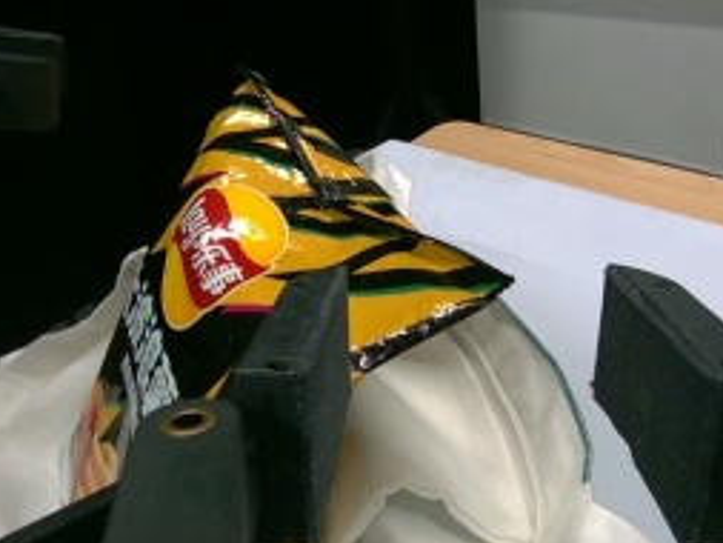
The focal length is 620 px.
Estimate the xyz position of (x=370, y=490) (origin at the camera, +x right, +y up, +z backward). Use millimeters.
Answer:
(4, -75, -214)

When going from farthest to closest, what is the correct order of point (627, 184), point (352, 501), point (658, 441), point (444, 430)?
point (627, 184) > point (444, 430) > point (352, 501) > point (658, 441)

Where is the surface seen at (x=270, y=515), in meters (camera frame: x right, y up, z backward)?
(-0.011, -0.029, -0.076)

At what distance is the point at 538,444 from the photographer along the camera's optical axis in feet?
0.764

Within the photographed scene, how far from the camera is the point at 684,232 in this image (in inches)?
15.52

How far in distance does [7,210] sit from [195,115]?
41.1cm

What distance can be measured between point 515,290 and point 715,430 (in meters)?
0.319

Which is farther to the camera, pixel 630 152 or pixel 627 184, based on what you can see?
pixel 630 152

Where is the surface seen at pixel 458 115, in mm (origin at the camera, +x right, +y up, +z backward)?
(249, 393, -1551)

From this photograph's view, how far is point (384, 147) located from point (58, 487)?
396 millimetres

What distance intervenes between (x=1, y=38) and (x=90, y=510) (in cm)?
20.7

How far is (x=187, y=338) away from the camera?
19.3cm

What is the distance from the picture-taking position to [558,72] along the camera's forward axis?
153.9cm

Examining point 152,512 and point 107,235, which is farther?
point 107,235

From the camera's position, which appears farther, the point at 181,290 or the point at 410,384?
the point at 410,384

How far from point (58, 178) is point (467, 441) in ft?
4.038

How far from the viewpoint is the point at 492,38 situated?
1617 mm

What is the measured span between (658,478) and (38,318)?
149.3cm

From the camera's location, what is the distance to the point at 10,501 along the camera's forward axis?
287 mm

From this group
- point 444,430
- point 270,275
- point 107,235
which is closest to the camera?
point 270,275

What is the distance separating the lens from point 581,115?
156.5 centimetres

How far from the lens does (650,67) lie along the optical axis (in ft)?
4.497

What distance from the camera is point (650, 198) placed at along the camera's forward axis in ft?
1.509
